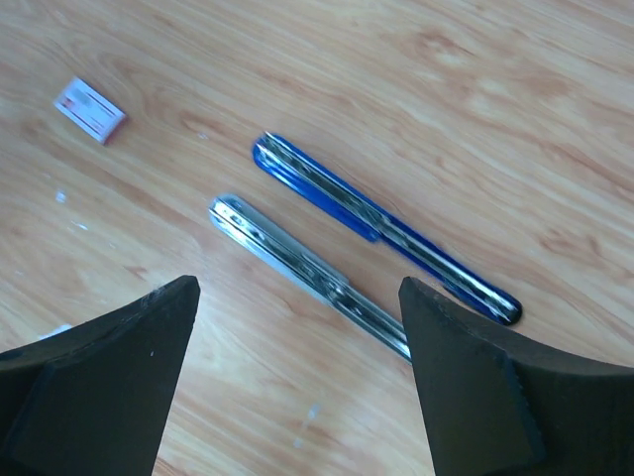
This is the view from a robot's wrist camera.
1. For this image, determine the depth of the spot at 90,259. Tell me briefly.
384 millimetres or so.
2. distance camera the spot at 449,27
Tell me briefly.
About 394 millimetres from the camera.
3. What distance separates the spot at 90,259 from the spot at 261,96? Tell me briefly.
Around 238 millimetres, point to point.
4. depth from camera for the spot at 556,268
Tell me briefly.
Depth: 355 millimetres.
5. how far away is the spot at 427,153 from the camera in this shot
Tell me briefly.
The camera is 377 millimetres from the spot at 427,153.
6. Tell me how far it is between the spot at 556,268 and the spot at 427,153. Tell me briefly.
The distance is about 161 millimetres.
